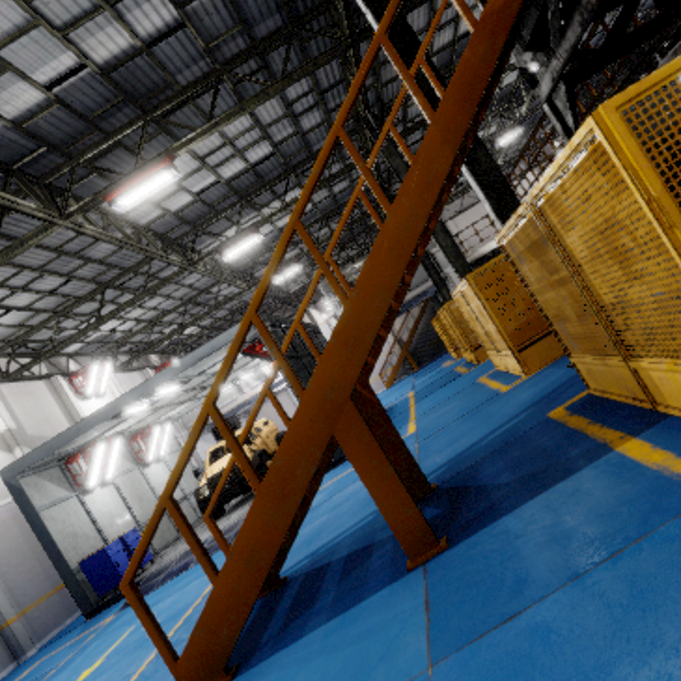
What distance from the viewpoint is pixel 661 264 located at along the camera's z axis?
11.7ft

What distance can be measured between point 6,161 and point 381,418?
10254 millimetres

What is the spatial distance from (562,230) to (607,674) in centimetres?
347

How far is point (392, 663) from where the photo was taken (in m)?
3.78

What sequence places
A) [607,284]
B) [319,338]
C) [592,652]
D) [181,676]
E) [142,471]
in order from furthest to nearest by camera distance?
[319,338] → [142,471] → [181,676] → [607,284] → [592,652]

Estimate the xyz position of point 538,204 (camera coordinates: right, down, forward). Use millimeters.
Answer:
(1759, -1200, 5098)

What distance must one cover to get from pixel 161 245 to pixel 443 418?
13226 millimetres

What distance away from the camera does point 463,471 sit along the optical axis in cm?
727

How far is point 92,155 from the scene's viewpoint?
1400 cm

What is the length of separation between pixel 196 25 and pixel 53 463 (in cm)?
1278

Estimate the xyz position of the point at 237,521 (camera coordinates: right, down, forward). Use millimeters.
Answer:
(-2526, 4618, 15610)

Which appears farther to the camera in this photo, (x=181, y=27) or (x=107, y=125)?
(x=107, y=125)

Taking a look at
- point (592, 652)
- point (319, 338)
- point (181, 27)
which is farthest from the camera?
point (319, 338)

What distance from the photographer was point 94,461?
61.2 feet

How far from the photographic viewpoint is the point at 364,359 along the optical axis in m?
5.28

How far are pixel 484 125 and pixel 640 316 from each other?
27695mm

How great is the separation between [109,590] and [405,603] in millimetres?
14219

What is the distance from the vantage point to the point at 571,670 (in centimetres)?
264

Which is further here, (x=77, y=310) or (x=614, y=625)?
(x=77, y=310)

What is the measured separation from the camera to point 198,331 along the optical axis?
37.2m

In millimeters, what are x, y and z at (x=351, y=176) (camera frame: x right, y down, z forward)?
(603, -7016, 25592)

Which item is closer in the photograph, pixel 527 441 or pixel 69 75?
pixel 527 441

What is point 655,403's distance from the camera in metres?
5.04
